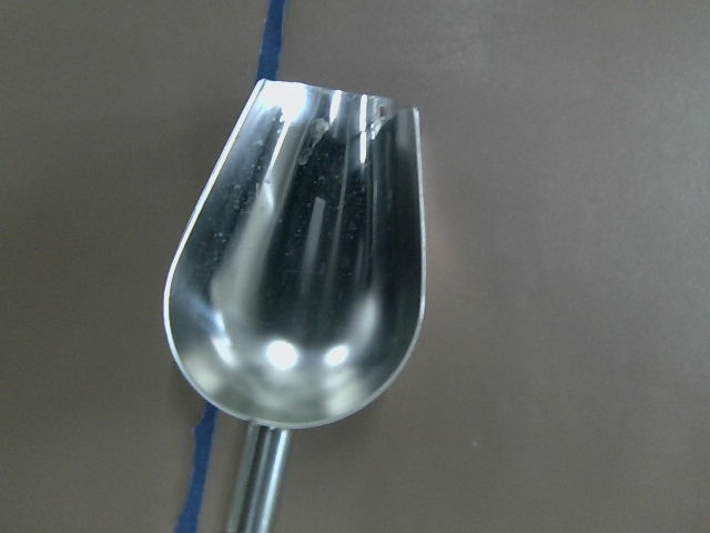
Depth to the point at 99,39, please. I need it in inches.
Roughly 9.7 inches from the viewpoint.
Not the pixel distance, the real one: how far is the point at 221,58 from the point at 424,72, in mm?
roughly 97 millimetres
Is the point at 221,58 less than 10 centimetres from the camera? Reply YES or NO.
NO.
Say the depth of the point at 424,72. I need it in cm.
Depth: 24.3 centimetres.
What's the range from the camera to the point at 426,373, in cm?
23.4 centimetres from the camera.
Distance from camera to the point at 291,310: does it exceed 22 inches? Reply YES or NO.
NO.
